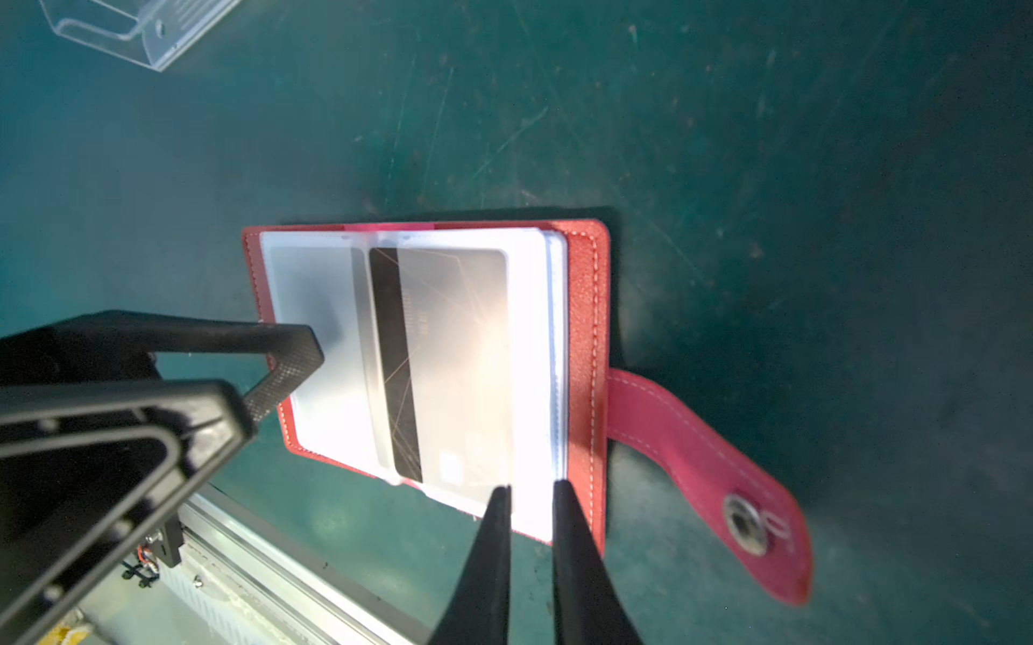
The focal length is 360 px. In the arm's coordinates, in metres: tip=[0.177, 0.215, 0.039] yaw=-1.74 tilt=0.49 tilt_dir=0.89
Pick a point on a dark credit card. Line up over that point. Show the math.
Dark credit card: pixel (443, 357)
Where the gripper would land: (548, 464)
Error right in the image: about -0.039 m
Error up in the image: about 0.028 m
Image right, in the arm's axes = (cos(yaw), sin(yaw)) = (cos(-1.74), sin(-1.74)) = (-0.168, -0.986)
Image up, in the arm's axes = (-sin(yaw), cos(yaw)) = (0.986, -0.168)
Move = error right * image right + error up * image up = -0.039 * (-0.168, -0.986) + 0.028 * (0.986, -0.168) = (0.034, 0.034) m
New position = tip + move = (0.177, 0.215) + (0.034, 0.034) = (0.211, 0.249) m
Length of the move = sqrt(0.034^2 + 0.034^2) = 0.048 m
Already lined up (within 0.02 m)? 0.048 >= 0.02, so no
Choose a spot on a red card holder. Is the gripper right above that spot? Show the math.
Red card holder: pixel (585, 335)
Where the gripper would land: (548, 464)
Error right in the image: about 0.008 m
Error up in the image: about 0.040 m
Image right, in the arm's axes = (cos(yaw), sin(yaw)) = (cos(-1.74), sin(-1.74)) = (-0.168, -0.986)
Image up, in the arm's axes = (-sin(yaw), cos(yaw)) = (0.986, -0.168)
Move = error right * image right + error up * image up = 0.008 * (-0.168, -0.986) + 0.040 * (0.986, -0.168) = (0.038, -0.015) m
New position = tip + move = (0.177, 0.215) + (0.038, -0.015) = (0.215, 0.200) m
Length of the move = sqrt(0.038^2 + (-0.015)^2) = 0.041 m
Lined up (within 0.02 m)? 0.041 >= 0.02, so no
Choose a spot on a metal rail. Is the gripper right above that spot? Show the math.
Metal rail: pixel (268, 564)
Where the gripper would land: (548, 464)
Error right in the image: about -0.202 m
Error up in the image: about -0.140 m
Image right, in the arm's axes = (cos(yaw), sin(yaw)) = (cos(-1.74), sin(-1.74)) = (-0.168, -0.986)
Image up, in the arm's axes = (-sin(yaw), cos(yaw)) = (0.986, -0.168)
Move = error right * image right + error up * image up = -0.202 * (-0.168, -0.986) + (-0.140) * (0.986, -0.168) = (-0.104, 0.223) m
New position = tip + move = (0.177, 0.215) + (-0.104, 0.223) = (0.073, 0.438) m
Length of the move = sqrt((-0.104)^2 + 0.223^2) = 0.246 m
Lined up (within 0.02 m)? 0.246 >= 0.02, so no
